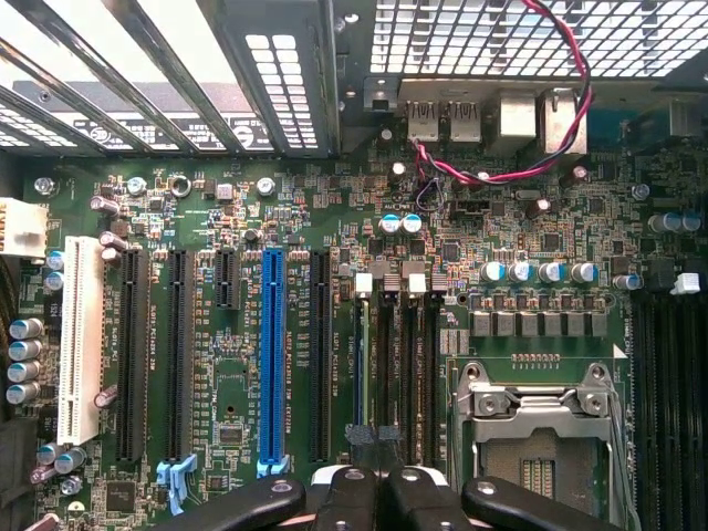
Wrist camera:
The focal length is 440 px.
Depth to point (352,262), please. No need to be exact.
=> The camera is 20 cm from point (352,262).
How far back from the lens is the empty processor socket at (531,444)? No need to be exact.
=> It's roughly 19 cm from the lens.
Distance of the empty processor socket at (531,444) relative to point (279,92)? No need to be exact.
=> That's roughly 17 cm.
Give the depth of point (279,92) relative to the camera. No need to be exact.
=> Around 13 cm.
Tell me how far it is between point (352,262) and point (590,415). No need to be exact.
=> About 12 cm, straight-line.
